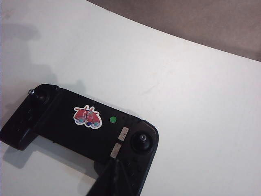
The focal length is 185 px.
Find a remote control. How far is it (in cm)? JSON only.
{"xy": [81, 122], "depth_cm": 26.7}
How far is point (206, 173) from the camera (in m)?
0.257
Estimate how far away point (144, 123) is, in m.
0.251
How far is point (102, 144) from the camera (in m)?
0.252
